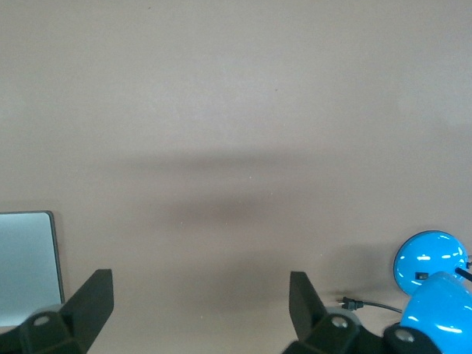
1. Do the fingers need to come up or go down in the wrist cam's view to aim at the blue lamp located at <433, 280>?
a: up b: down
b
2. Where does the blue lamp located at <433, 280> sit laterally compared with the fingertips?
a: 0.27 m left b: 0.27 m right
b
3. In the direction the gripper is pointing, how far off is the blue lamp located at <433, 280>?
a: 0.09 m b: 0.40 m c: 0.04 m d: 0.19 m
d
